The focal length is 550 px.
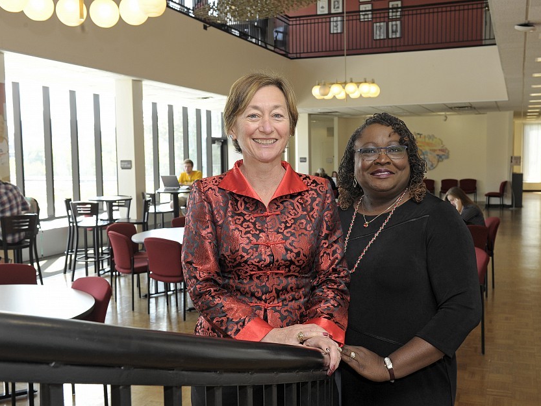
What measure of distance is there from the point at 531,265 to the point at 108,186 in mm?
9708

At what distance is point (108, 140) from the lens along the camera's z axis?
13.6 m

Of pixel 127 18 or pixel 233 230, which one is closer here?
pixel 233 230

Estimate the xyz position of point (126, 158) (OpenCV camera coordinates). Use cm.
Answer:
(-285, -87, 1092)

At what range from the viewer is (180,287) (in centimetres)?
788

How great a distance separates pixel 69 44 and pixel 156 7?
4.11m

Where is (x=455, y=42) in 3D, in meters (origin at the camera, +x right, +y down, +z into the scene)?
(5.15, -4.46, 15.14)

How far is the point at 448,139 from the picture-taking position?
20.0 meters

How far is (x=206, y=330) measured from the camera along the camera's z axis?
5.31 ft

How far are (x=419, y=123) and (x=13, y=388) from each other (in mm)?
20428

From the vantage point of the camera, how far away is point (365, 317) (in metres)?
1.76

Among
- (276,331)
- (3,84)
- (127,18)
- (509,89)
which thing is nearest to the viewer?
(276,331)

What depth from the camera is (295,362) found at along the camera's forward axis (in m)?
1.27

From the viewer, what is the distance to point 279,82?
66.1 inches

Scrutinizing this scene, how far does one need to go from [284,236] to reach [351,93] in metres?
9.92

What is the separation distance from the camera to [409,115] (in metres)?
19.4

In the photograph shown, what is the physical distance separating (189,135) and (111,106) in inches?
148

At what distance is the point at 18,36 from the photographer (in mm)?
7483

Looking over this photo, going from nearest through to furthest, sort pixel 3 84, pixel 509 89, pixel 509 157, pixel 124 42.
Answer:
pixel 3 84 < pixel 124 42 < pixel 509 89 < pixel 509 157

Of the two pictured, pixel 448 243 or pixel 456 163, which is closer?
pixel 448 243

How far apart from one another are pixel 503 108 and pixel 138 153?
12.2 metres

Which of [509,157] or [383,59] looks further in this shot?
[509,157]

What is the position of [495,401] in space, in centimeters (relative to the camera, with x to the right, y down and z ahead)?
(166, 145, 399)
